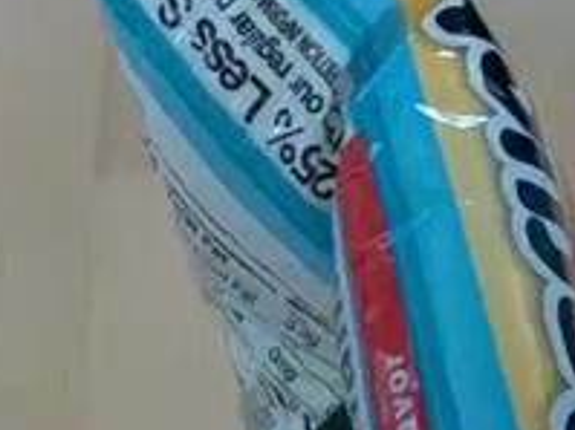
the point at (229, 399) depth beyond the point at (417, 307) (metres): 0.165
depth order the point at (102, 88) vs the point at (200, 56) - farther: point at (102, 88)
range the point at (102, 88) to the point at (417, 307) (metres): 0.233
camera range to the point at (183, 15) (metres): 0.102
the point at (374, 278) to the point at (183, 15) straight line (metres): 0.040
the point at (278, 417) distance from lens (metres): 0.118
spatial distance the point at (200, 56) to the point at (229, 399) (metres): 0.152
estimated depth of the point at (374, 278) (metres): 0.078
